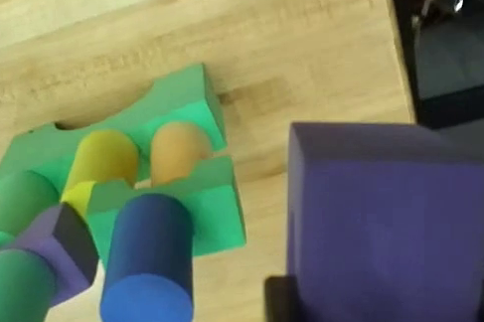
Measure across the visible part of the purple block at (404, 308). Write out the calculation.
Physical span ≈ 3.7 cm
Edge pixels: (303, 305), (476, 311)
Apparent span = √((476 − 303)² + (311 − 305)²) = 173 px
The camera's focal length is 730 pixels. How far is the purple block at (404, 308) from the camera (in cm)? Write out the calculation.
Depth = focal length × physical span / apparent span = 730 × 3.7 / 173 = 15.6 cm
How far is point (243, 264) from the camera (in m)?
0.615
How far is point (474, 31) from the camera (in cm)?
107.3
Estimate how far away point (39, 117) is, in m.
0.529
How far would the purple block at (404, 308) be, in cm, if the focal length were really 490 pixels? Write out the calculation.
Depth = focal length × physical span / apparent span = 490 × 3.7 / 173 = 10.5 cm
